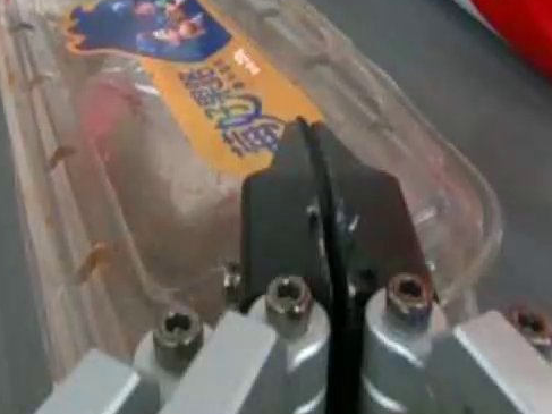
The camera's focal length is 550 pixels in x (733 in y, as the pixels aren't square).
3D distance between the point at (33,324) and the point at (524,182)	18.9 cm.
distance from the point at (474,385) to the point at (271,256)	4.1 cm.
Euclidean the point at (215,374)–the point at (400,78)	21.2 cm.
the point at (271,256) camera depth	10.7 cm.
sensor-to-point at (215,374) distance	8.0 cm.
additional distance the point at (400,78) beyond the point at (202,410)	19.5 cm.
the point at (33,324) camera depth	16.5 cm.
